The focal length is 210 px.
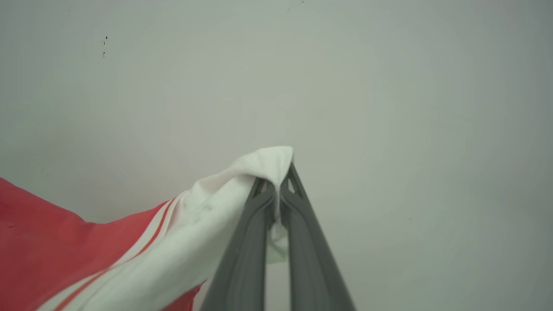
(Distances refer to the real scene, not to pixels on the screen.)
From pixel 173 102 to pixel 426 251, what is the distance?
510 mm

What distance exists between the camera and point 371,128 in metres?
0.36

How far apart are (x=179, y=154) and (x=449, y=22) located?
48.0 centimetres

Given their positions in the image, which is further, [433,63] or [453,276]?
[453,276]

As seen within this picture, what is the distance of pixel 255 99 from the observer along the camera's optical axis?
1.235 ft

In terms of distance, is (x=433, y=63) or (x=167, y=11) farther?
(x=167, y=11)

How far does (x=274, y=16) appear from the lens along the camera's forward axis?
0.36 metres

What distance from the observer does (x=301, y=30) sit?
355mm

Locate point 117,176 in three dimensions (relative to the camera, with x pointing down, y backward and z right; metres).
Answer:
(0.041, -0.368, -0.280)

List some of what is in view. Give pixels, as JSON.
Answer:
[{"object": "garment", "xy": [51, 251]}]

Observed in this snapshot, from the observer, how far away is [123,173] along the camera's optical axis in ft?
1.20

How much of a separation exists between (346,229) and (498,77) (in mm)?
343

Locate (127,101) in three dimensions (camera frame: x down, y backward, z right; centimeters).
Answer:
(-8.8, -35.0, -25.0)

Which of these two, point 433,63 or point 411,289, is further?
point 411,289

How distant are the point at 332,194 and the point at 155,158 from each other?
1.036ft

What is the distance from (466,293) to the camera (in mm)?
358

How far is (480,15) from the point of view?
0.985 ft

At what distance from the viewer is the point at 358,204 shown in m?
0.37
